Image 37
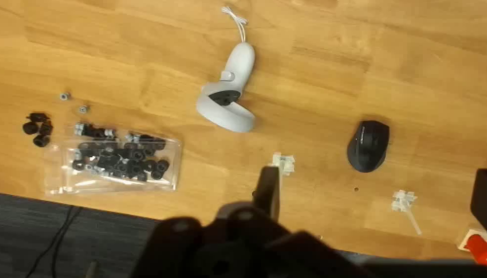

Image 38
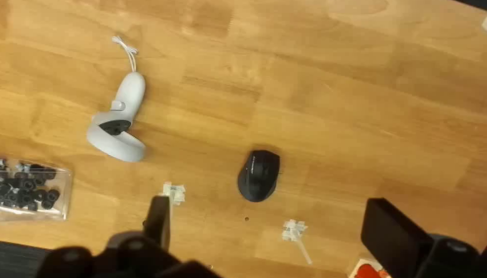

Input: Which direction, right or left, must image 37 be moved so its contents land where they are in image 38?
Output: Left.
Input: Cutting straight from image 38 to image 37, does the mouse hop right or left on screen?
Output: Right.
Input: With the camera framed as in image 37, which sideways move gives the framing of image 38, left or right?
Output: Right.
